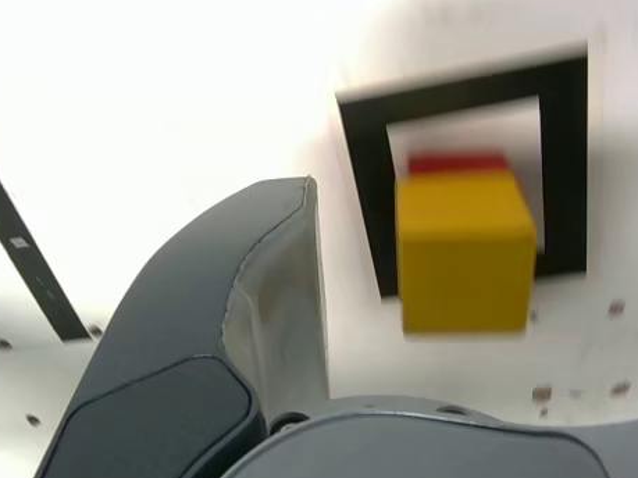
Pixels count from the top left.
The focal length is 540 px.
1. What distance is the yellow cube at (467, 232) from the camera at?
18.4 centimeters
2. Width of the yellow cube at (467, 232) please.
4.6 centimeters
